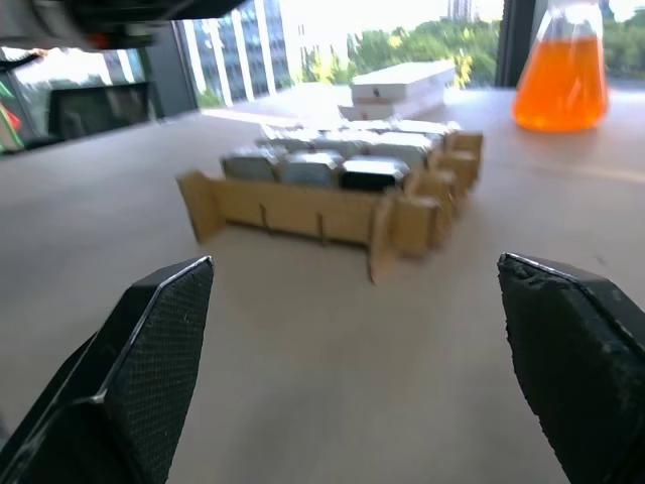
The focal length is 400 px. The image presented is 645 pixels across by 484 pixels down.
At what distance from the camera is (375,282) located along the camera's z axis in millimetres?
214

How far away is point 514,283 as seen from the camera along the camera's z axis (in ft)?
0.297

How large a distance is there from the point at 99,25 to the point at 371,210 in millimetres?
207

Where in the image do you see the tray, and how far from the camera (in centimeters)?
(302, 207), 26.1 centimeters

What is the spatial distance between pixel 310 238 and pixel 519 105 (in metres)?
0.339

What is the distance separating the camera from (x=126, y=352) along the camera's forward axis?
6.0 cm

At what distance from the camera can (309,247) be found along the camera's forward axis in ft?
0.851

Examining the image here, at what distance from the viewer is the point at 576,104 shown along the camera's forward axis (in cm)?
41.4

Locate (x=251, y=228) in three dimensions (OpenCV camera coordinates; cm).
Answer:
(-5.0, -0.9, 30.0)

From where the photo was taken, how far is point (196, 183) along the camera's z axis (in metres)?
0.279

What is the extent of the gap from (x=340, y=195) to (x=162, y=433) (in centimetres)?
18.9

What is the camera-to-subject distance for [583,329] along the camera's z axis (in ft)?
0.214

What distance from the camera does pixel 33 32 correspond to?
0.257 m

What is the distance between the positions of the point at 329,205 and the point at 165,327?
0.183m

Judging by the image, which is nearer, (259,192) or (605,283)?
(605,283)

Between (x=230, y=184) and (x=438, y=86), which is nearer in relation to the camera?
(x=230, y=184)

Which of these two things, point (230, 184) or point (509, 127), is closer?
point (230, 184)

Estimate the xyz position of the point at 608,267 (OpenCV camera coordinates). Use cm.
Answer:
(14.7, 1.4, 19.9)
